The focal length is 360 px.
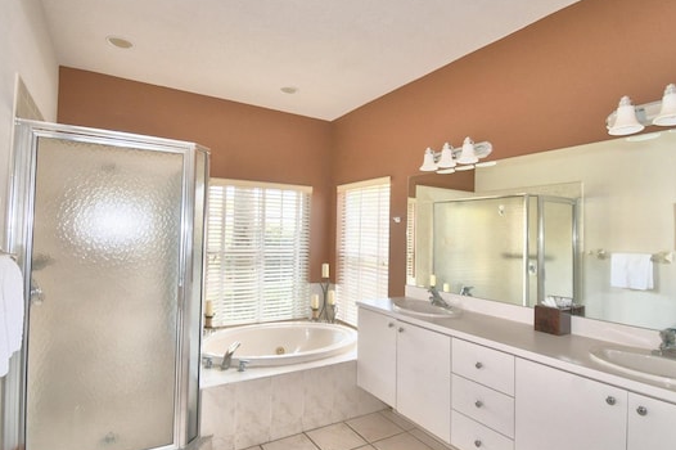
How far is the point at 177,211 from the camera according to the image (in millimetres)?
2127

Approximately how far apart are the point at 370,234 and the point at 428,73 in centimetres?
153

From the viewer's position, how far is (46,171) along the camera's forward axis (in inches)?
70.3

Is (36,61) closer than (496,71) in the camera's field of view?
Yes

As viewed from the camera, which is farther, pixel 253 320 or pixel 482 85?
pixel 253 320

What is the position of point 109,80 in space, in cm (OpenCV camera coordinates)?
(-193, -122, 299)

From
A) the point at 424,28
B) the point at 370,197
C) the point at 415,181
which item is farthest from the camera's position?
the point at 370,197

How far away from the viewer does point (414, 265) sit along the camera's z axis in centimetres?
304

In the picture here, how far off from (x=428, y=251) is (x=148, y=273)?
201cm

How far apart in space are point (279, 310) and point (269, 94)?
2.17 meters

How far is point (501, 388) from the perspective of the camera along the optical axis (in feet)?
5.81

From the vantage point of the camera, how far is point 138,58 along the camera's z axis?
2.68 m

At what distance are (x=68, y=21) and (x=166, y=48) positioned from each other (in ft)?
1.87

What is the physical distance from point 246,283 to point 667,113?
10.8ft

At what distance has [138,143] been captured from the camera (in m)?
1.99

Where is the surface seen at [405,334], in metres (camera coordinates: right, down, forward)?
(0.42, 0.70, 2.34)

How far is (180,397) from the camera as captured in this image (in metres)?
2.13

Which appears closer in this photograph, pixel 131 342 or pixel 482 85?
pixel 131 342

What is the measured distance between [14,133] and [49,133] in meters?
0.15

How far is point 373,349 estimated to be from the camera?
263 cm

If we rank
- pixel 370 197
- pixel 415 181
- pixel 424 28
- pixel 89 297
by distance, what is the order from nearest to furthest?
pixel 89 297, pixel 424 28, pixel 415 181, pixel 370 197

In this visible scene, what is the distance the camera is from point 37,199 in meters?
1.76

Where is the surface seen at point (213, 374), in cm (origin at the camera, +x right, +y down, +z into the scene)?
(-85, 102, 246)
